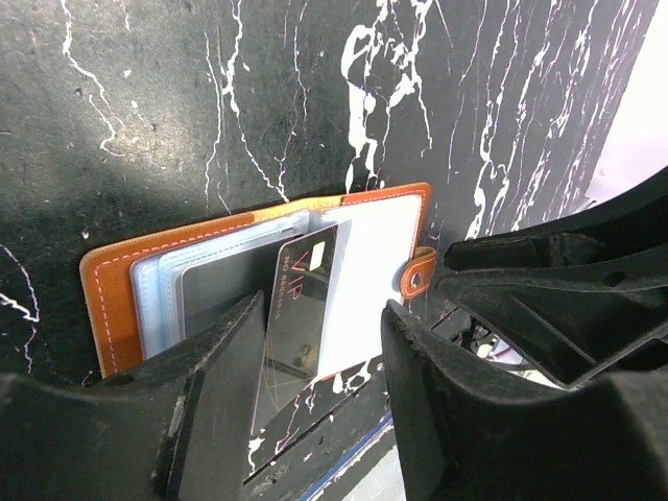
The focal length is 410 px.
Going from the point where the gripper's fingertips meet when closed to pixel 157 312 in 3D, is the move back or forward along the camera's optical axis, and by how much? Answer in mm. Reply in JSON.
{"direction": "back", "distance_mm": 25}

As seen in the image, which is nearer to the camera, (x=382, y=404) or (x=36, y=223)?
(x=36, y=223)

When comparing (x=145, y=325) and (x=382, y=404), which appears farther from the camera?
(x=382, y=404)

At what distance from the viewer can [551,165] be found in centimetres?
40.8

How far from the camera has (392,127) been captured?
0.193m

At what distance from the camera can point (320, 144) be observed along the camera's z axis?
0.163m

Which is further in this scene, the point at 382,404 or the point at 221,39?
the point at 382,404

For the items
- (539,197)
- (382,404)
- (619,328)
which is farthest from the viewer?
(539,197)

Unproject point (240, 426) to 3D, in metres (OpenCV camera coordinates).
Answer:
(-0.024, 0.047, 0.112)

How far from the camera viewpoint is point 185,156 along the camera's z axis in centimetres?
12.3

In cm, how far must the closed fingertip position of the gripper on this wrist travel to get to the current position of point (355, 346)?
7.8

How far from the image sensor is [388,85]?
179mm

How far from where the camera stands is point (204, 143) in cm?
12.6

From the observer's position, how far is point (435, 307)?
1.066 ft

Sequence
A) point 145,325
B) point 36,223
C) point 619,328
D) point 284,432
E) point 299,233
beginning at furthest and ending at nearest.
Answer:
point 284,432 → point 619,328 → point 299,233 → point 145,325 → point 36,223

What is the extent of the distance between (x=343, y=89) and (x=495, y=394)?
0.130 meters

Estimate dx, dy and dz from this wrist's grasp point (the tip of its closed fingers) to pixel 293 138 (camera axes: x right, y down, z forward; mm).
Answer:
(-10, -61, 2)

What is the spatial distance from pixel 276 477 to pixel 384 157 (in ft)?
0.650

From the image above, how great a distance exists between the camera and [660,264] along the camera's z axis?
15.6 cm

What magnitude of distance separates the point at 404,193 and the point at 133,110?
13.4 centimetres

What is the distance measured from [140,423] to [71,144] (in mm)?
79

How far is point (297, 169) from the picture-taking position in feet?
0.522

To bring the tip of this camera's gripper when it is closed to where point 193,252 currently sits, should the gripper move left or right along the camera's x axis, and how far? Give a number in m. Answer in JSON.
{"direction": "left", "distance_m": 0.040}

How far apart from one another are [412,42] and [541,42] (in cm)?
15.5

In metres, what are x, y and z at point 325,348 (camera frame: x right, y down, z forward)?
(-0.001, 0.046, 0.200)

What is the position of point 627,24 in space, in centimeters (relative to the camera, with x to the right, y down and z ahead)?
(30.7, -23.4, 41.3)

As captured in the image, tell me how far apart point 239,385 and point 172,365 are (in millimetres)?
29
